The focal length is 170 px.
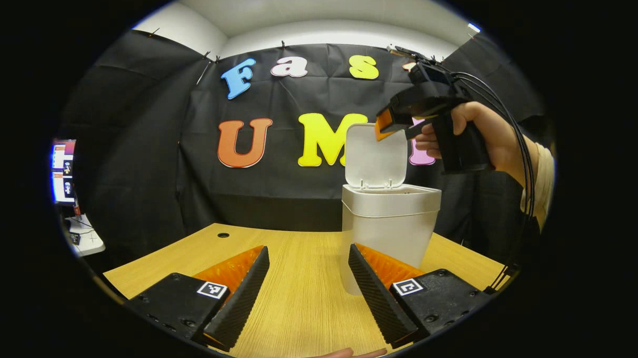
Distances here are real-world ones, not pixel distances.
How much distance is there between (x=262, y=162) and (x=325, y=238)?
47.6 cm

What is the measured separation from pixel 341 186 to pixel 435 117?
0.601 meters

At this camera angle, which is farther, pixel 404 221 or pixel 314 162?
pixel 314 162

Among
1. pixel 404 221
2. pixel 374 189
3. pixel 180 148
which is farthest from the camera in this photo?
pixel 180 148

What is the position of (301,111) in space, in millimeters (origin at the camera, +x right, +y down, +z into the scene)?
(-85, -385, 783)

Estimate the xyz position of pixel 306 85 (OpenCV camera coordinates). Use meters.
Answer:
(-0.060, -0.585, 0.793)

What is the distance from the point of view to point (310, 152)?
0.778 m

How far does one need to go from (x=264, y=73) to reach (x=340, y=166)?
2.517 feet

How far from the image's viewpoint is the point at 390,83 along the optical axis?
31.38 inches

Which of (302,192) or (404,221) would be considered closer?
(404,221)

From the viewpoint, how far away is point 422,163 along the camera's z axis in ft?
2.497

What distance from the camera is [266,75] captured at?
77.4 centimetres

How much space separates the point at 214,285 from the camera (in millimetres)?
63

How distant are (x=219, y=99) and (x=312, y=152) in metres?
0.648

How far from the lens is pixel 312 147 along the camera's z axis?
78.0cm

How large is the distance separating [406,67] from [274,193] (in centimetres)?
119.6

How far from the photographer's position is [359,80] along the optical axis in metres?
0.812

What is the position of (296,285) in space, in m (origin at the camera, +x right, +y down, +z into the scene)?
(-0.050, 0.296, 0.334)

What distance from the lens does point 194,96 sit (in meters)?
0.691

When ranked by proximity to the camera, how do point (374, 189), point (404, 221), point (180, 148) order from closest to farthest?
point (404, 221) < point (374, 189) < point (180, 148)

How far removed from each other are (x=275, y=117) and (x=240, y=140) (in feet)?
0.719

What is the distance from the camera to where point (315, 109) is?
2.595 feet

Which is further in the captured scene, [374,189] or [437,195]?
[374,189]
